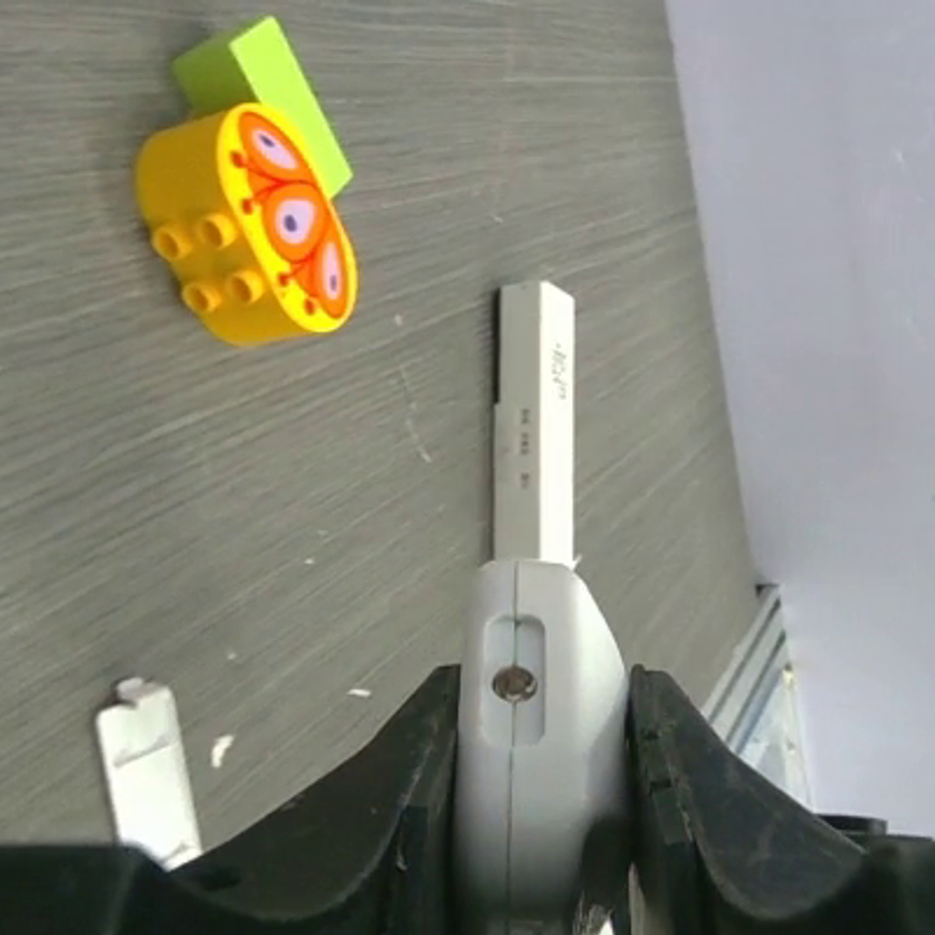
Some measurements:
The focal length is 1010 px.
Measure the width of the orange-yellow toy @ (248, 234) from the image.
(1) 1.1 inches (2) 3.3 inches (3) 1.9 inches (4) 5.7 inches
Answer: 3
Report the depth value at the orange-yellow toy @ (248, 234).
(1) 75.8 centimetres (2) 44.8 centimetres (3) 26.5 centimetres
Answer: 3
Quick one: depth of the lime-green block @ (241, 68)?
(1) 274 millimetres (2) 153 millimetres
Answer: 1
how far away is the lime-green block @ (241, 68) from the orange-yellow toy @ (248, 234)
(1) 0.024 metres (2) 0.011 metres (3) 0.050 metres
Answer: 3
